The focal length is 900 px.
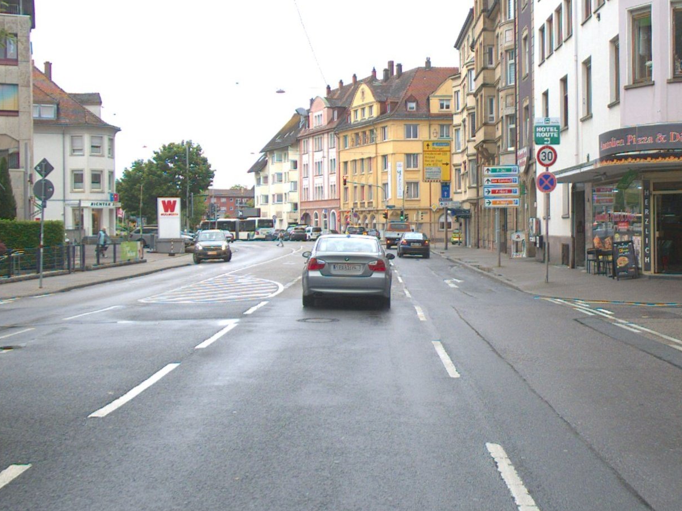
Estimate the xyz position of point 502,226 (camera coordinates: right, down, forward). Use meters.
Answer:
(9.72, -1.64, 53.68)

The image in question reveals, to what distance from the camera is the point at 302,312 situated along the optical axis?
1636 centimetres

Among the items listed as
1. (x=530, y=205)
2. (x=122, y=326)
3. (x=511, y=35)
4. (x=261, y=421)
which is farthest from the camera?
(x=511, y=35)

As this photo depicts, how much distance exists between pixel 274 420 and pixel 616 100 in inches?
911

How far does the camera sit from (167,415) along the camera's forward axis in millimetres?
7486

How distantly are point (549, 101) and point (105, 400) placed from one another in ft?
104

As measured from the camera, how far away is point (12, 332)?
46.4 feet

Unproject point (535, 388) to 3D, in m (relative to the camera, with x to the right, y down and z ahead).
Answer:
(1.89, 1.24, 8.73)

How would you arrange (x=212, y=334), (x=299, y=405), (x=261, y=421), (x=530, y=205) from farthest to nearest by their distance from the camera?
(x=530, y=205) → (x=212, y=334) → (x=299, y=405) → (x=261, y=421)

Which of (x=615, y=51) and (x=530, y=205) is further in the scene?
(x=530, y=205)

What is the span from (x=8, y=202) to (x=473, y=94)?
33.9 m

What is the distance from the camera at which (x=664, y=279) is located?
75.8 feet

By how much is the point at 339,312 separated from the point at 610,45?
52.1 feet

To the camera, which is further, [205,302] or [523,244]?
[523,244]

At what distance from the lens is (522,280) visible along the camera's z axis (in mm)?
26450

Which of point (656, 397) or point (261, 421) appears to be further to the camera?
point (656, 397)

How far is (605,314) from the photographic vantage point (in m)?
16.7

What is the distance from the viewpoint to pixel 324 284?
54.8 ft

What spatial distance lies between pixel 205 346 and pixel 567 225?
988 inches

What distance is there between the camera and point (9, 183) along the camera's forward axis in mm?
44909

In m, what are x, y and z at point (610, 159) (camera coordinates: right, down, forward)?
(7.00, -2.37, 22.92)

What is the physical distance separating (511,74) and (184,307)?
108 feet

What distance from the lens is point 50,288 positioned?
2672cm
